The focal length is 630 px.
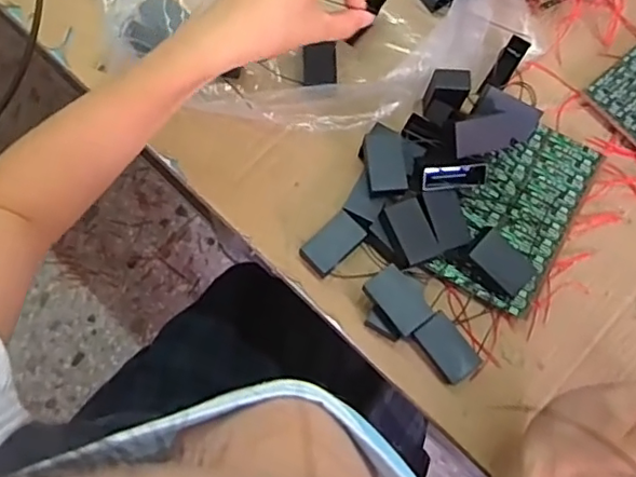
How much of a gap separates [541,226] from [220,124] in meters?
0.275

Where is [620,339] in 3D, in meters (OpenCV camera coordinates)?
(0.233, 0.078, 0.497)

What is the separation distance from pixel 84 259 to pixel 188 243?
0.211 metres

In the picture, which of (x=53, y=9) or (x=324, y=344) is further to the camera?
(x=324, y=344)

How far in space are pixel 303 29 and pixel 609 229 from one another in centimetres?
29.6

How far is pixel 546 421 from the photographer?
1.380ft

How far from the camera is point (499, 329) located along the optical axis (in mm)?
496

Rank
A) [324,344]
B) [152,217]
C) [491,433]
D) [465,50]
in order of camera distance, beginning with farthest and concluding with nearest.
[152,217] > [324,344] > [465,50] > [491,433]

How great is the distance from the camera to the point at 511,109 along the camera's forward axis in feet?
1.649

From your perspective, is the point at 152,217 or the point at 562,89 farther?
the point at 152,217

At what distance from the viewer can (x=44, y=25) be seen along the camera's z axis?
55.8cm

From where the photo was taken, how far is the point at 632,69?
0.549 m

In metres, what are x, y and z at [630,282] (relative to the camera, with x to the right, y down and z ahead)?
(0.249, 0.035, 0.513)

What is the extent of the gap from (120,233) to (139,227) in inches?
1.62

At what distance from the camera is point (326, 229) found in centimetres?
50.1

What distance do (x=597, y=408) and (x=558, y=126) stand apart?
251mm

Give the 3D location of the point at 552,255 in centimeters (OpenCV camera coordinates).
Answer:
(18.3, 1.3, 50.0)

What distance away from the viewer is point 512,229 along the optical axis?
0.506m

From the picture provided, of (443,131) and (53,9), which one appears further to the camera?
(53,9)

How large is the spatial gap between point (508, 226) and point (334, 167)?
147mm

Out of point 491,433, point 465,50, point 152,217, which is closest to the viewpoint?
point 491,433

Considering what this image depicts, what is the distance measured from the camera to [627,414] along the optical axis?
1.264 feet

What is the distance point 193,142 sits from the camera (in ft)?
1.729
